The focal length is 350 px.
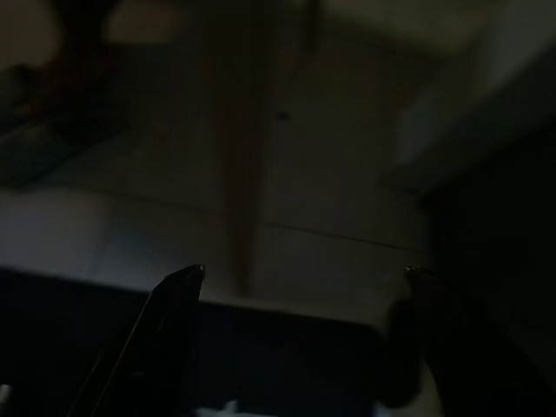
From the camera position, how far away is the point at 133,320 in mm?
82

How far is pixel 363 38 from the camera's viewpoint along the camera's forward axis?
73.9cm

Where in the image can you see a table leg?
(240,174)

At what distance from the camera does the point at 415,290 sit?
0.341 feet
